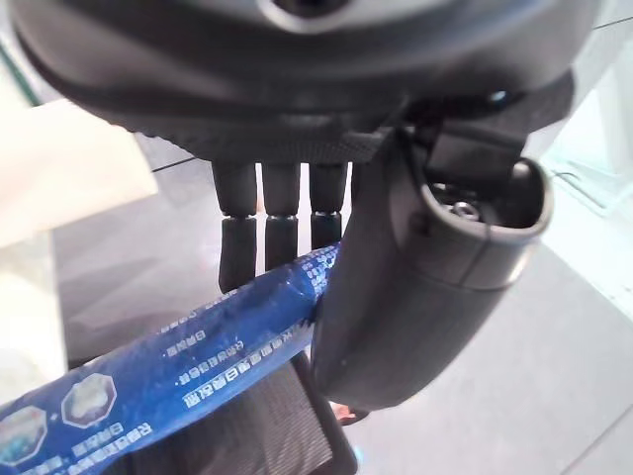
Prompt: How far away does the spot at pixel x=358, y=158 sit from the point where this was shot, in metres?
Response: about 0.073 metres

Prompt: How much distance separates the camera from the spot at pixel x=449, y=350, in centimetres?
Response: about 6.5 centimetres

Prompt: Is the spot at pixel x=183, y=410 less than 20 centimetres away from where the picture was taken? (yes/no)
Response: yes

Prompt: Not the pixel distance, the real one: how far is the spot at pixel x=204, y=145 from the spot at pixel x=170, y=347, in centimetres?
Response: about 6.9 centimetres

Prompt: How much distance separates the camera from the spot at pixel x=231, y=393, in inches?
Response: about 4.0 inches

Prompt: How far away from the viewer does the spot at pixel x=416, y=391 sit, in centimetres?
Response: about 7.5 centimetres

